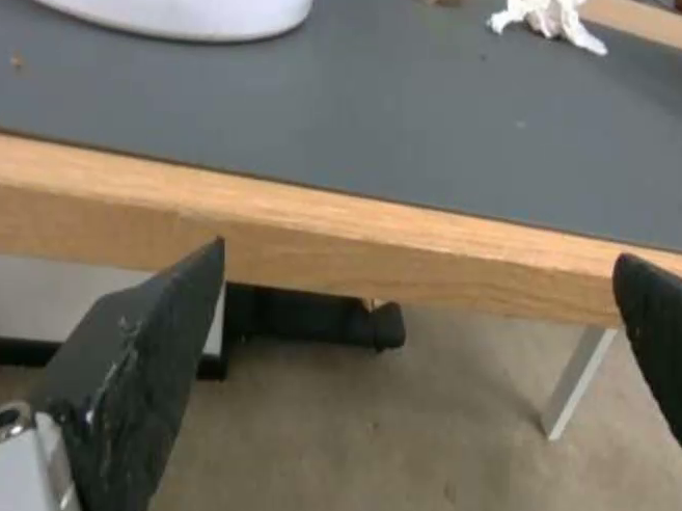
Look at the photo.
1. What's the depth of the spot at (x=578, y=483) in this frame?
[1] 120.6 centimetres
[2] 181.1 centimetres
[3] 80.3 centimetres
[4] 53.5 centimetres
[1] 120.6 centimetres
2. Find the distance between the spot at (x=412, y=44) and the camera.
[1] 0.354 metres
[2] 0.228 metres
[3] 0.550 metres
[1] 0.354 metres
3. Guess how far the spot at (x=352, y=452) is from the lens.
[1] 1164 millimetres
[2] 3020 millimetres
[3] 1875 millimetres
[1] 1164 millimetres
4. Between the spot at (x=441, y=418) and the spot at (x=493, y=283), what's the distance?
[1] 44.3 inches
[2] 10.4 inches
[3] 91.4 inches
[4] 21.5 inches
[1] 44.3 inches
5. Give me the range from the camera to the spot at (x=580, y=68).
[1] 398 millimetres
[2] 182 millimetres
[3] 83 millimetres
[1] 398 millimetres
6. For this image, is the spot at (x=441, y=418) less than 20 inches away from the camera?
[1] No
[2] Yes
[1] No
